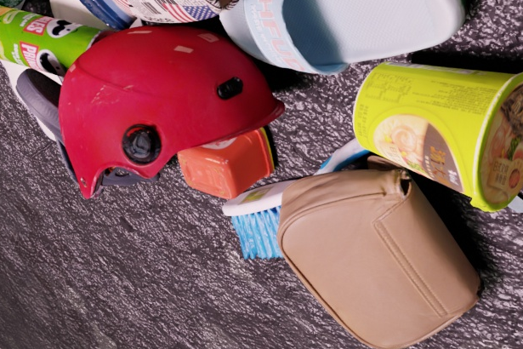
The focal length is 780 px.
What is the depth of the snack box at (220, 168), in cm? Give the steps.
Edge pixels: (185, 180), (273, 155)
True size ≈ 10.6 cm
Size in pixels = √((273 - 185)² + (180 - 155)²) = 91 px
Depth = focal length × true size / size in pixels = 780 × 10.6 / 91 = 90.9 cm
